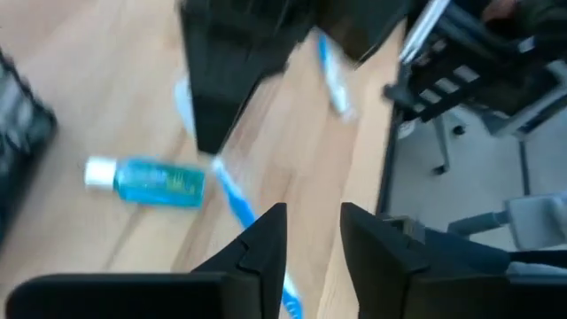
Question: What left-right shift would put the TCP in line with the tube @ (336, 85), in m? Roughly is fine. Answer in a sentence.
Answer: To line the gripper up with the tube @ (336, 85), it needs to move 0.05 m to the right.

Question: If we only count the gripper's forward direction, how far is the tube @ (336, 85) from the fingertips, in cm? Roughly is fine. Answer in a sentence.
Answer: Along the gripper's pointing direction, the tube @ (336, 85) lies ahead of the fingertips by 28 cm.

